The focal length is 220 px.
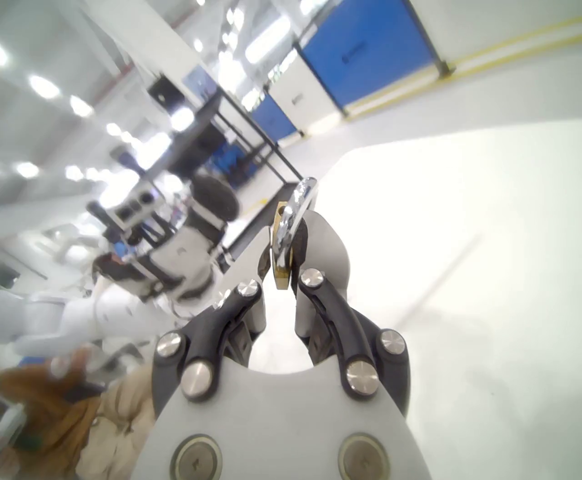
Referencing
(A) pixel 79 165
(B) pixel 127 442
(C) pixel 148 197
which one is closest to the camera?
(C) pixel 148 197

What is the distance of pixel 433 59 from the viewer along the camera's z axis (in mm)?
1735

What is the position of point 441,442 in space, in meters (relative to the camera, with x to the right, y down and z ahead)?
(0.120, 0.167, 0.157)

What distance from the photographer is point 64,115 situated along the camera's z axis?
3.935m

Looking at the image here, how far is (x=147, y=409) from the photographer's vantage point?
2.366ft

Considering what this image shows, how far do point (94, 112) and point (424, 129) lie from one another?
6088 mm

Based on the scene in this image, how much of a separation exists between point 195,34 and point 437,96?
16.524ft

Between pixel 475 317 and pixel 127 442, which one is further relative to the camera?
pixel 127 442

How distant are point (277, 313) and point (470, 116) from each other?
1653 mm

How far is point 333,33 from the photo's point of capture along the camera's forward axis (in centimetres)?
208.1

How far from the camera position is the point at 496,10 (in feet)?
3.922

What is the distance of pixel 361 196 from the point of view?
18.05 inches

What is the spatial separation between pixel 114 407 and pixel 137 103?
5762mm

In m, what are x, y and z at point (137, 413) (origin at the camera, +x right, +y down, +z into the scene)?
(-0.548, 0.660, 0.731)

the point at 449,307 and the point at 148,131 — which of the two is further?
the point at 148,131

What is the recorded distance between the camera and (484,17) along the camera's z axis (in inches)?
50.07

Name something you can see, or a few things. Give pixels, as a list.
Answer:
- padlock (284, 246)

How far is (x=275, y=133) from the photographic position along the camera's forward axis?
4.197 m
